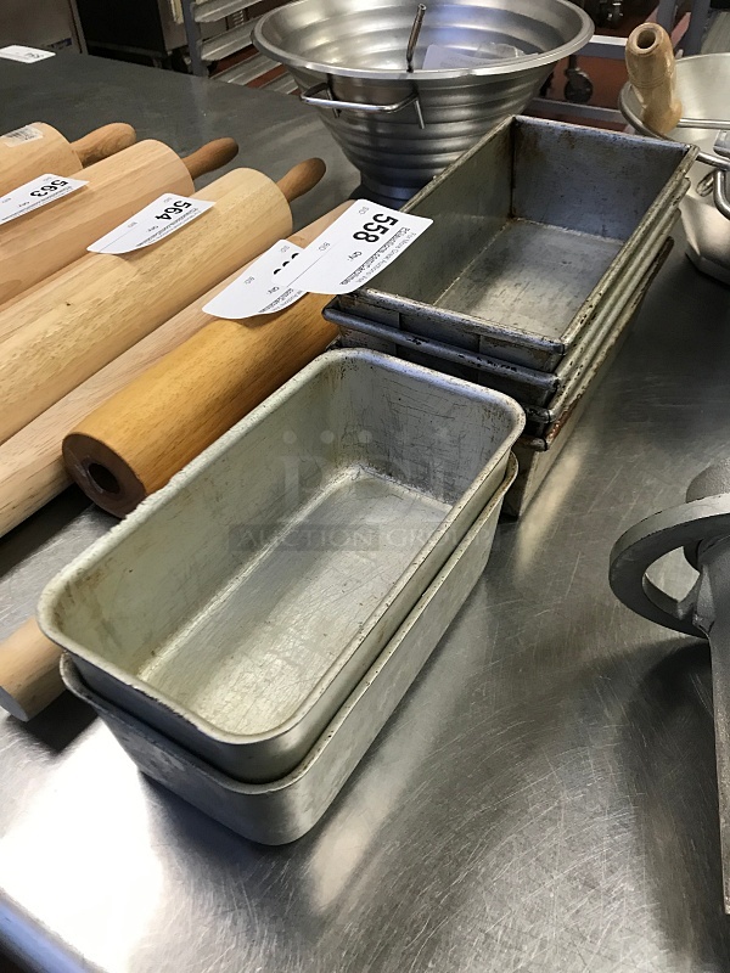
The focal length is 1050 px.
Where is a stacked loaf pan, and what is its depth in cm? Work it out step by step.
Location: (290, 586)
Edge pixels: (136, 761), (465, 382)
Apparent size = √((465 - 136)² + (761 - 382)²) = 502 px
Physical size ≈ 18.0 cm
Depth = focal length · physical size / apparent size = 1050 · 18.0 / 502 = 37.6 cm
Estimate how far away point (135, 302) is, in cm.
46.9
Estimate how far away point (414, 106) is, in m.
0.495
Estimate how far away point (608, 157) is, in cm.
49.8
